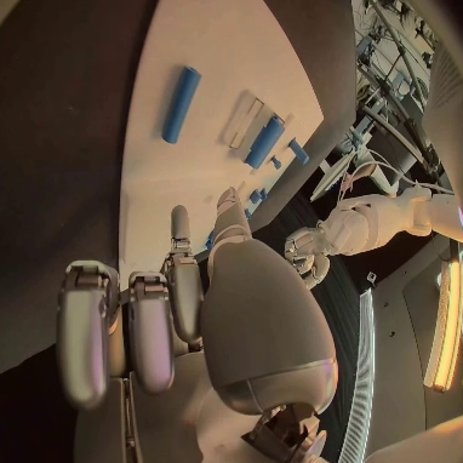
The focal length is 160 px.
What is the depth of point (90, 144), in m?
0.092
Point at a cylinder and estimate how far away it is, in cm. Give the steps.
Location: (264, 141)
Edges: (249, 164), (280, 119)
Apparent size = √((280 − 249)² + (164 − 119)²) = 55 px
True size ≈ 6.1 cm
Depth = focal length × true size / apparent size = 160 × 6.1 / 55 = 17.7 cm
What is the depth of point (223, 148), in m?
0.187
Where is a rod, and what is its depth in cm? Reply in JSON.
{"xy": [181, 103], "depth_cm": 9.9}
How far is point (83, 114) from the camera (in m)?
0.073
